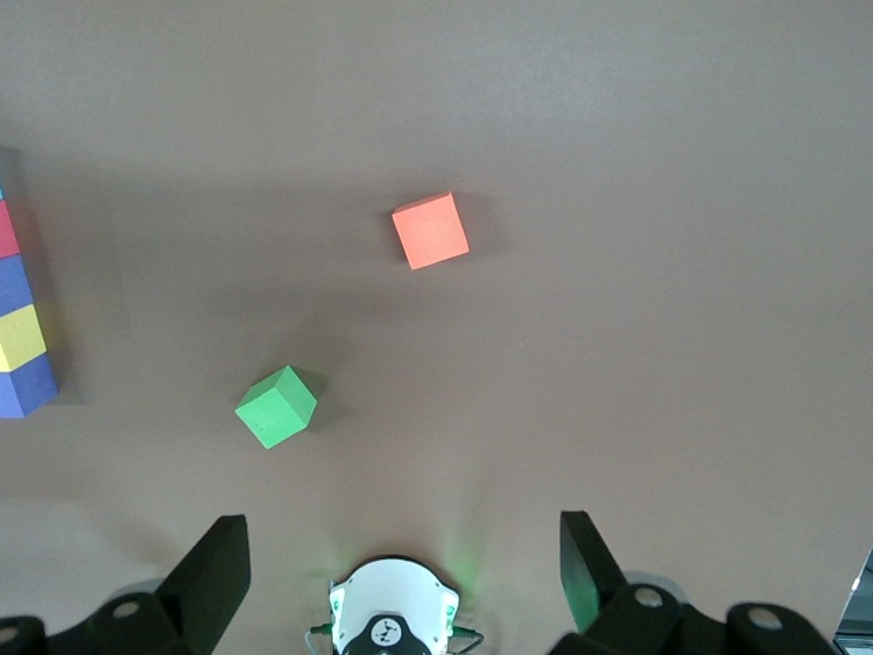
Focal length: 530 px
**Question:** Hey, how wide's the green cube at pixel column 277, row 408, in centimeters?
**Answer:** Approx. 7.9 cm.

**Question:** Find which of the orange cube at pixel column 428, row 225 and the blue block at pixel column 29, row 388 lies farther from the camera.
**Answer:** The blue block.

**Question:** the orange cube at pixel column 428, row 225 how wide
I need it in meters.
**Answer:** Approx. 0.062 m.

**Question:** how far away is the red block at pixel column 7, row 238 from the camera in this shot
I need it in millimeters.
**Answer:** Approx. 581 mm.

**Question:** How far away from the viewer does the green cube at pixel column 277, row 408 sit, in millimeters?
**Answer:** Approx. 602 mm.

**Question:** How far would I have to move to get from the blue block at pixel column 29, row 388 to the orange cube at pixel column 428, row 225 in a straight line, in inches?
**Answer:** Approx. 20.2 in.

